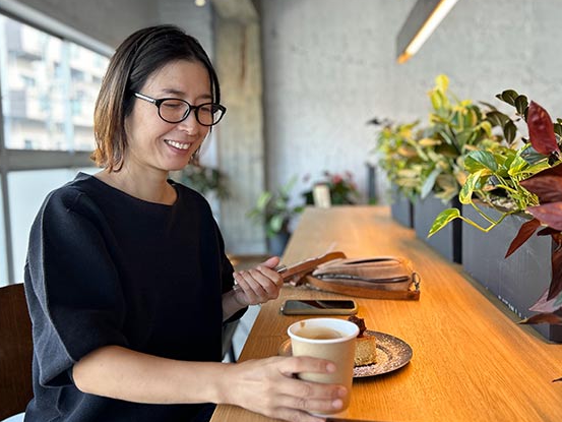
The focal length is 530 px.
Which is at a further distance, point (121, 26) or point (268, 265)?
point (121, 26)

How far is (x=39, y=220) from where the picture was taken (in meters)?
0.99

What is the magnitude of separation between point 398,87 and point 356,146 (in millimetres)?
928

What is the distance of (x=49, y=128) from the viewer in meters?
4.62

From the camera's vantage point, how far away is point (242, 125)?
674 centimetres

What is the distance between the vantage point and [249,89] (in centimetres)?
670

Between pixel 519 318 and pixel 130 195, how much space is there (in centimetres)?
91

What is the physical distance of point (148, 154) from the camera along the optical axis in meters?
1.19

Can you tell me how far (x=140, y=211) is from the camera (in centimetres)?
118

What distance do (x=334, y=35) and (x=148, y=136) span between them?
240 inches

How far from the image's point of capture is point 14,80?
399cm

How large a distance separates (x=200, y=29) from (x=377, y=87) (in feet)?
7.80

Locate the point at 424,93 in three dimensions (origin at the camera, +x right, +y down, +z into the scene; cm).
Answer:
(185, -152, 672)

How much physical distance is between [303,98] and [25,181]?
3.72 metres

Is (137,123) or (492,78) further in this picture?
(492,78)

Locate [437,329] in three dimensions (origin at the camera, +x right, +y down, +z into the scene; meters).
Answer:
(0.34, 0.26, 1.14)

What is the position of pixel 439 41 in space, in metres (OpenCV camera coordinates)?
(2.01, -2.16, 6.61)

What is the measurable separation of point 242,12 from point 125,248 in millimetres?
5764

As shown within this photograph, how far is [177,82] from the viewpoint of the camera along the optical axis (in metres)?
1.14

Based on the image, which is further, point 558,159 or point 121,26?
point 121,26

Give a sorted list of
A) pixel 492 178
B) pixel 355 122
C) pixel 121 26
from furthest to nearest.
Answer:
1. pixel 355 122
2. pixel 121 26
3. pixel 492 178

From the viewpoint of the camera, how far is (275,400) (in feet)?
2.44

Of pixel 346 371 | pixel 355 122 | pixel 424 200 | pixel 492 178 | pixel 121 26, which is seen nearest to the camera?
pixel 346 371
